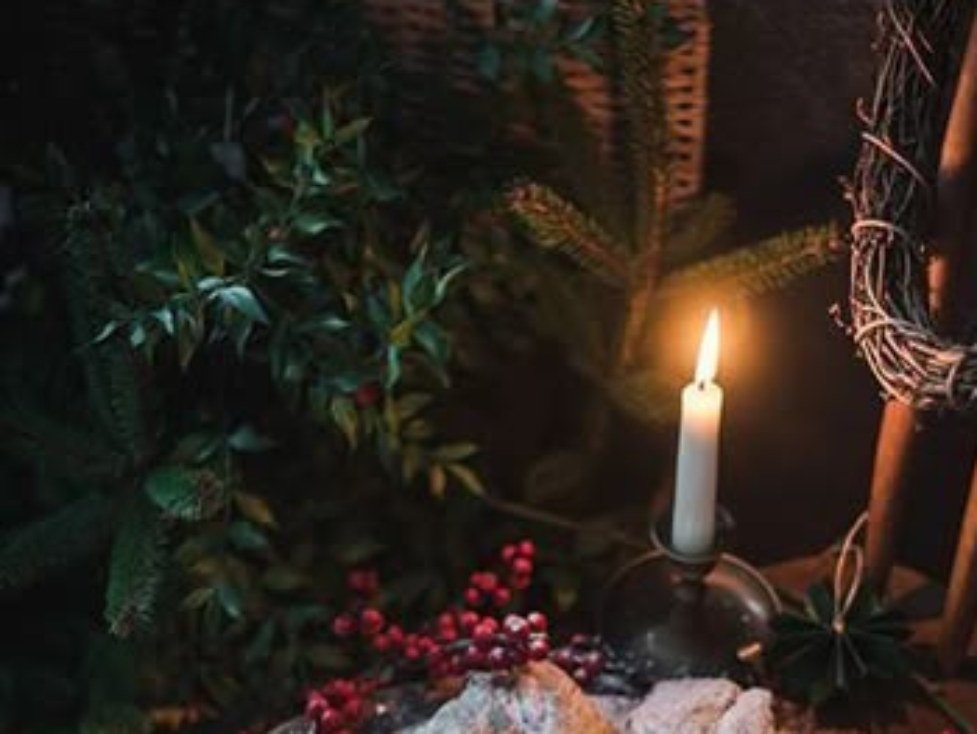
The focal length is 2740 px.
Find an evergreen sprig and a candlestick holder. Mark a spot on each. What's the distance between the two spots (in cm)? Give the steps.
Evergreen sprig: pixel (836, 643), depth ≈ 124.6 cm
Candlestick holder: pixel (688, 609), depth ≈ 123.3 cm
Gap in the image plane ≈ 6.9 cm
Depth gap = 124.6 - 123.3 = 1.3 cm
Straight-line distance = sqrt(gap in the image plane^2 + depth gap^2) = sqrt(6.9^2 + 1.3^2) = 7.0 cm
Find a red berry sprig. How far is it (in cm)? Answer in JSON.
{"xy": [442, 643], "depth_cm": 120.9}
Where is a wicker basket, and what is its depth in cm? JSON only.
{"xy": [459, 18], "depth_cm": 125.8}
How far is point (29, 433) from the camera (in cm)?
121.9
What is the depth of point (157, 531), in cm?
120.2
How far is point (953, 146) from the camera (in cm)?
114.8
